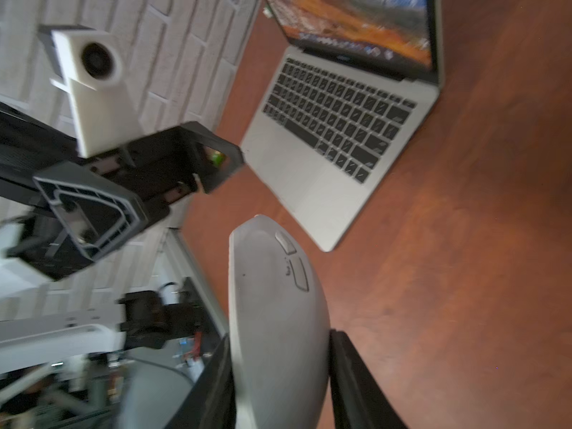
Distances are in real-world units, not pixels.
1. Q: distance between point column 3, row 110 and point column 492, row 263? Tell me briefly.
Straight line: 410 mm.
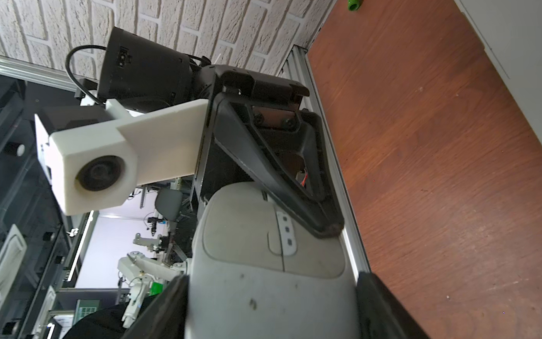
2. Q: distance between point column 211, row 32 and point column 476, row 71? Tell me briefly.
Straight line: 561 mm.
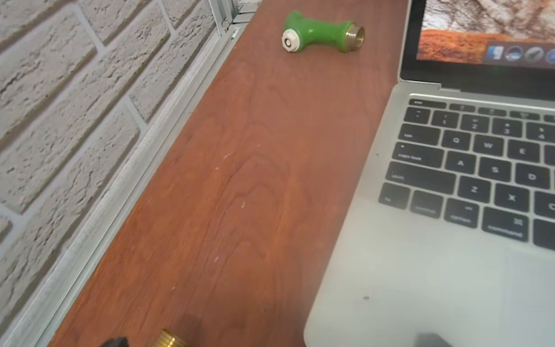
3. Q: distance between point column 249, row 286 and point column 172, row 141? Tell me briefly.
Straight line: 194 mm.
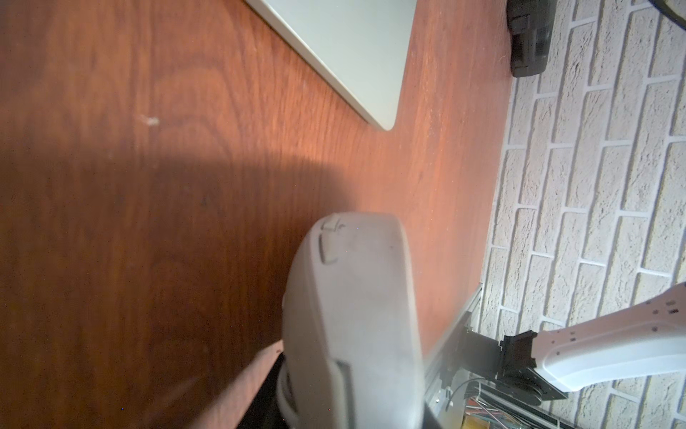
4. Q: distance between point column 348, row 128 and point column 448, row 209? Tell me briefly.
Straight line: 228 mm.
